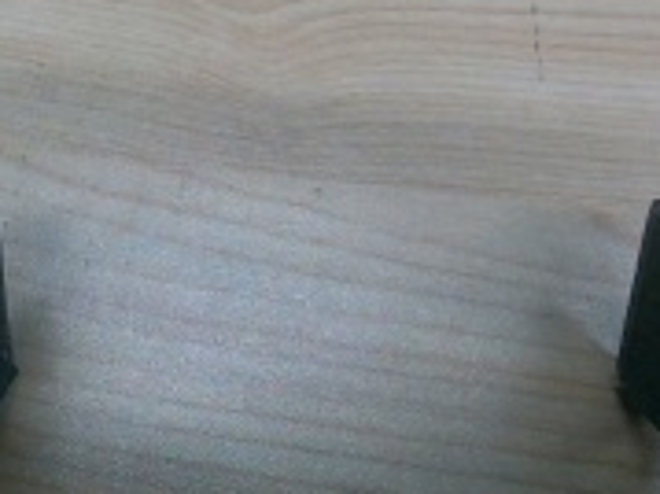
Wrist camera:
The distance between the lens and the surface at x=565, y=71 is 0.126 m.
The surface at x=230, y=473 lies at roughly 0.096 m from the camera.
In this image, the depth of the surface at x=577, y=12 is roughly 0.131 m.
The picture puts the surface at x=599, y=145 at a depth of 0.120 m.
